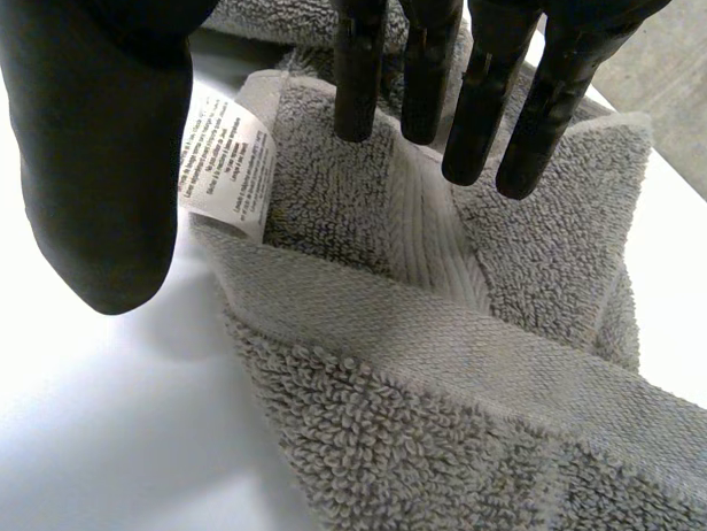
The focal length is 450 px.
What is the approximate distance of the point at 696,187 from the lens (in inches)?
23.32

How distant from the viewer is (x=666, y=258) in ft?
1.407

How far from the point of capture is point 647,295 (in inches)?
14.89

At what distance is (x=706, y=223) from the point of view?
529 mm

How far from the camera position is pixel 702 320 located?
1.293 ft

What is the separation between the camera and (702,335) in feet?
1.246

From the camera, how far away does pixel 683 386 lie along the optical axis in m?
0.332

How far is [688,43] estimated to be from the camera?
57.9cm
